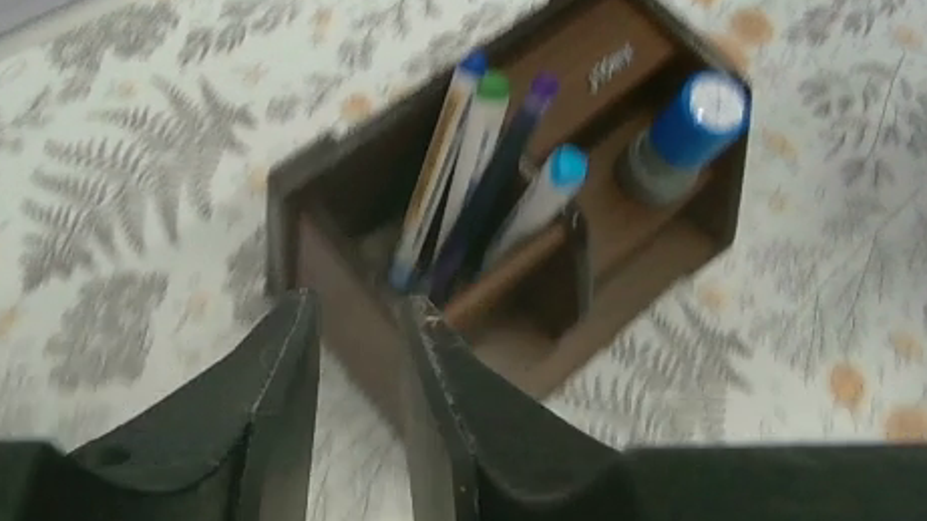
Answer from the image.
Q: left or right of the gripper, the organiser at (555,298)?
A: right
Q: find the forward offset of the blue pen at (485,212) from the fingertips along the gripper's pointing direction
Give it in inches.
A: 4.6
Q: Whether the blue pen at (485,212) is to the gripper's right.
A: Yes
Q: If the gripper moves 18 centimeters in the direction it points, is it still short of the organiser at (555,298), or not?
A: No
